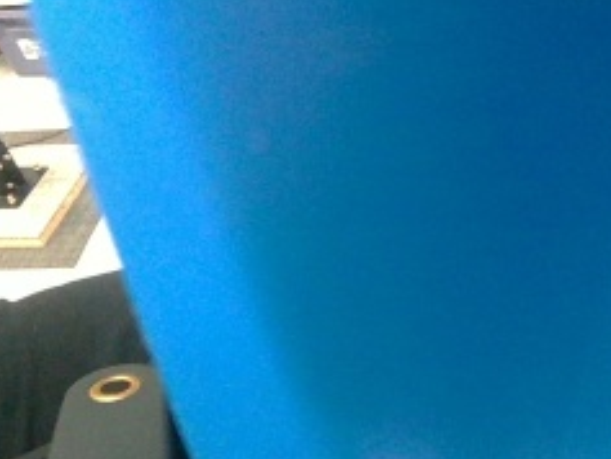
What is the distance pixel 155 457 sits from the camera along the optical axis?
0.240 feet

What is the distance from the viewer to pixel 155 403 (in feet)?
0.28

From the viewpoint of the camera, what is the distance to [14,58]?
7.235ft

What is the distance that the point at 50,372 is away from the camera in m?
0.38

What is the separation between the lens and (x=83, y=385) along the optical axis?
8.9 cm

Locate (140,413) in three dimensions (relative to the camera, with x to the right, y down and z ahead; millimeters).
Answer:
(-23, 27, 82)

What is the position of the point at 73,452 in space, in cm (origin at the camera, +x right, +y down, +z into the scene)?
(-3.0, 2.9, 7.4)

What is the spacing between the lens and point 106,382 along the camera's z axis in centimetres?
9.0

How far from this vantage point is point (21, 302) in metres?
0.42

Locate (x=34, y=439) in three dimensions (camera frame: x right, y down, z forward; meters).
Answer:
(-0.165, 0.129, 0.356)

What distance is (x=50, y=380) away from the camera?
373mm

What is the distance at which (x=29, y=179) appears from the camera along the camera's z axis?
1.65 metres
